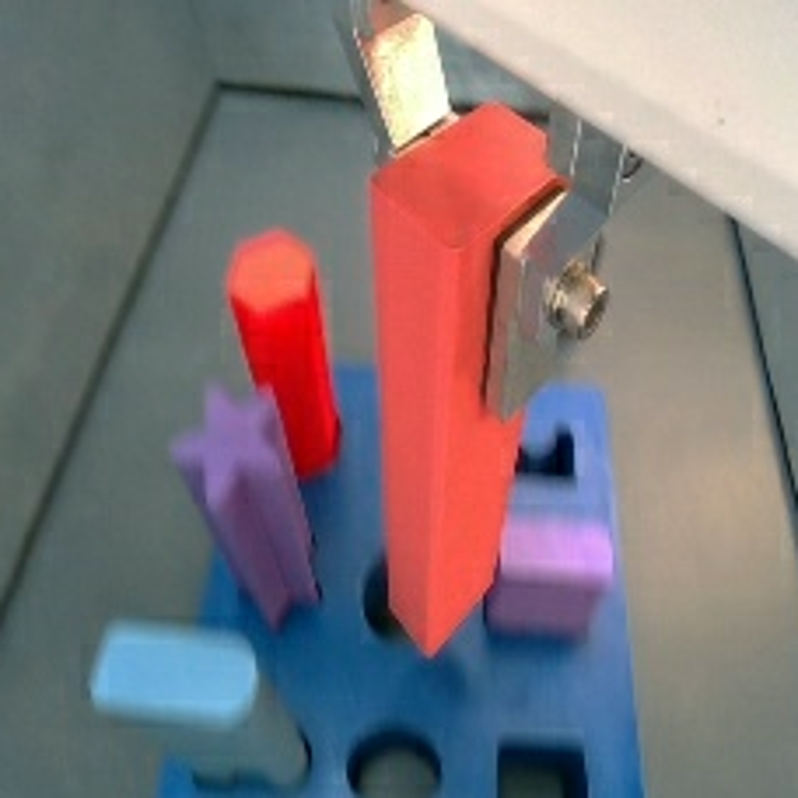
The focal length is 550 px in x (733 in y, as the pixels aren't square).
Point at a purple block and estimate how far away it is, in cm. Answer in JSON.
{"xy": [236, 467], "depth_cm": 21.0}
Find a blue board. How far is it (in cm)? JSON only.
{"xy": [484, 705], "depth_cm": 27.4}
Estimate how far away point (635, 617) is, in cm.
34.7
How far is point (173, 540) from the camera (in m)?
0.36
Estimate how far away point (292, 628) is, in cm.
28.7
